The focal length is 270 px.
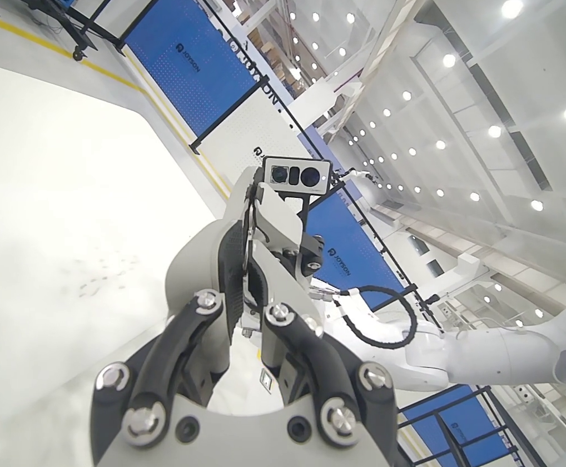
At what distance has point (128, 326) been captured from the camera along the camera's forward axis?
27.6 centimetres

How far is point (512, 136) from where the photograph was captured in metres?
4.78

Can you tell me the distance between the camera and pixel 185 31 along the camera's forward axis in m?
2.79

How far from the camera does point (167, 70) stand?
290.5 cm

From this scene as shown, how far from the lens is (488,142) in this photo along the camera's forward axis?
17.267ft

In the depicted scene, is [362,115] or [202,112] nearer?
[202,112]

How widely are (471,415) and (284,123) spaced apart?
15.797ft

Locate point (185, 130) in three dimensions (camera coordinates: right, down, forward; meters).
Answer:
(-1.165, -1.235, 3.111)

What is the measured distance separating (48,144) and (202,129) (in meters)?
3.03

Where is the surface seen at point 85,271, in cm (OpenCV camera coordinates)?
(-21.7, 4.1, 26.4)

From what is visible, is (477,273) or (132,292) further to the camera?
(477,273)

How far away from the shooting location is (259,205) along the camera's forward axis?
14.9 centimetres

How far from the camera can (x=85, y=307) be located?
241 mm

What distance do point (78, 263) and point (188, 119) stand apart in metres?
3.22

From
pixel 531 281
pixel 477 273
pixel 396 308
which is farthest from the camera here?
pixel 477 273

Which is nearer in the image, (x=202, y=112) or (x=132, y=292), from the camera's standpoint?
(x=132, y=292)

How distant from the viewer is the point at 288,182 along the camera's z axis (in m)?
0.27

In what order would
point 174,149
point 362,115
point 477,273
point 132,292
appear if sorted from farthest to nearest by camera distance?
point 362,115, point 477,273, point 174,149, point 132,292

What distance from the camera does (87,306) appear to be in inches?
9.60

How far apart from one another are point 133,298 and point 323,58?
26.570ft

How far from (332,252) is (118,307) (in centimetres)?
316.5

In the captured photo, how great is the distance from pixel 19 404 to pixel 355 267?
11.161 ft

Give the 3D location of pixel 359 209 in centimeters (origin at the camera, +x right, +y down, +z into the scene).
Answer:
(89.6, -27.6, 327.9)
